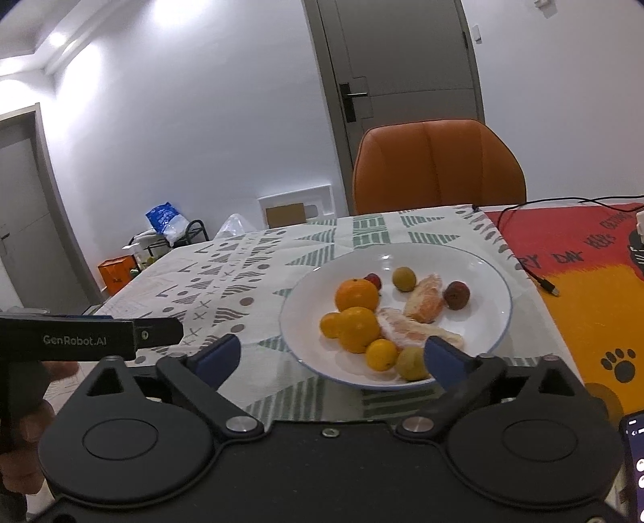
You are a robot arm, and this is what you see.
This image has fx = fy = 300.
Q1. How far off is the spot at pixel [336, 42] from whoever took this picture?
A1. Approx. 4.5 feet.

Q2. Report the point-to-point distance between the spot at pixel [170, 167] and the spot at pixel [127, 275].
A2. Approx. 3.3 feet.

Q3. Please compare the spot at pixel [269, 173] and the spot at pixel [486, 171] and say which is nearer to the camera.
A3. The spot at pixel [486, 171].

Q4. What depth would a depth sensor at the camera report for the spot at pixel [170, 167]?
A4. Approx. 6.0 feet.

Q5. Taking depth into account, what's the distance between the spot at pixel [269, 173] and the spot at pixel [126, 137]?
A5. Approx. 4.0 feet.

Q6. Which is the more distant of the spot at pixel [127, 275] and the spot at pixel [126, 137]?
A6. The spot at pixel [127, 275].

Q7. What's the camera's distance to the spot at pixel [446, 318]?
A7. Approx. 0.9 feet.

